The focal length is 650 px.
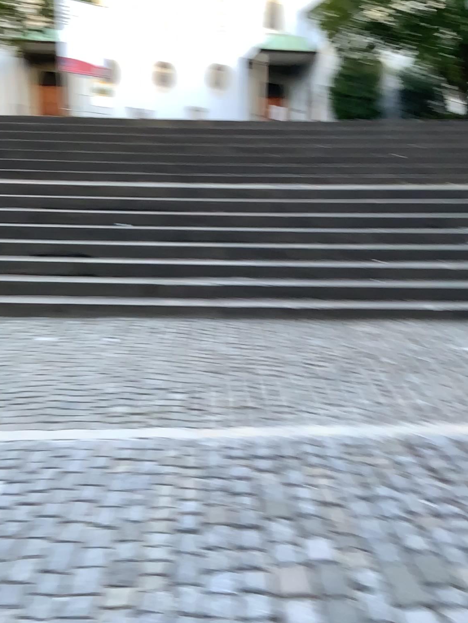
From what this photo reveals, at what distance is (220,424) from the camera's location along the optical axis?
12.0 feet

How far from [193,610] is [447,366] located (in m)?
3.16

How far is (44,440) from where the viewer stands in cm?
339

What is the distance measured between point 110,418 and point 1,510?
3.76ft

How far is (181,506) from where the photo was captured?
2683mm

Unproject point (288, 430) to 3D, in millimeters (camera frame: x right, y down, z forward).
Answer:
(298, 655, 3559)

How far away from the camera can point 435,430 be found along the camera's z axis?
3.57 meters

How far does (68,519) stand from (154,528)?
0.35 m

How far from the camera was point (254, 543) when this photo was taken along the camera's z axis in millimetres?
2391

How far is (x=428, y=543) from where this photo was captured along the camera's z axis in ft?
7.90

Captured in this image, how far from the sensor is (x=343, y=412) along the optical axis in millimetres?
3858

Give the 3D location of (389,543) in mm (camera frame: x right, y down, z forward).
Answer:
(572, 859, 2401)

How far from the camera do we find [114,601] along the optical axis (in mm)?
2051

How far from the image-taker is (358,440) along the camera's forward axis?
3.43 m

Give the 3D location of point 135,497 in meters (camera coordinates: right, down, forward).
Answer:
(-0.42, 0.79, 2.76)
